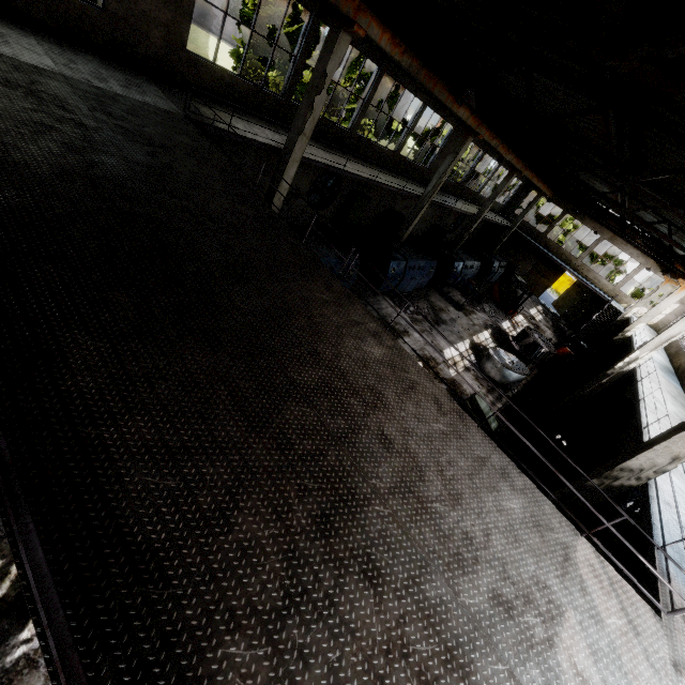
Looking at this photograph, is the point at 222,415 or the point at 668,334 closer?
the point at 222,415

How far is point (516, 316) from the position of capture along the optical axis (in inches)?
1056

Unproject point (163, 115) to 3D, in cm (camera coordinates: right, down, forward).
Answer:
(-420, -533, 802)

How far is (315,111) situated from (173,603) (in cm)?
1201

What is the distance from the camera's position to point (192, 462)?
278cm

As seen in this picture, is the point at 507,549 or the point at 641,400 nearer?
the point at 507,549

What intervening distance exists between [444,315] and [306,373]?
16490 millimetres

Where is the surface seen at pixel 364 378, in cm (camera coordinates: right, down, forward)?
(30, 49, 470)

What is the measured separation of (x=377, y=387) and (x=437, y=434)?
39.9 inches

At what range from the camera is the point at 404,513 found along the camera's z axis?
3.46 meters

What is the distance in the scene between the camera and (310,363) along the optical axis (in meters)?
4.37

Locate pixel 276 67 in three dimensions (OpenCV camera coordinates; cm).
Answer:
(-385, -1606, 2003)

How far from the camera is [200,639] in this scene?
2.07 m

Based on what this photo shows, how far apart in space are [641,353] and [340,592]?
16.9 metres

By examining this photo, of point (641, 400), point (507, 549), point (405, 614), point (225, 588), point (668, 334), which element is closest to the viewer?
point (225, 588)

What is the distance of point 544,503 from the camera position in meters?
4.71

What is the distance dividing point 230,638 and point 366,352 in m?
3.64

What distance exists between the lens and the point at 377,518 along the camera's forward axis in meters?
3.26

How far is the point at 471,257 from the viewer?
25.3 m

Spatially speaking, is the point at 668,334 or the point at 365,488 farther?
the point at 668,334

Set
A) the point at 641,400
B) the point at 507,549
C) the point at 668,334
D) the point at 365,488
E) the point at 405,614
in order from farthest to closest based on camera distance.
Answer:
the point at 668,334
the point at 641,400
the point at 507,549
the point at 365,488
the point at 405,614

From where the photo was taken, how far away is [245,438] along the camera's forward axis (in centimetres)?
317

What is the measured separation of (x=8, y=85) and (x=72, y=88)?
1.34 metres
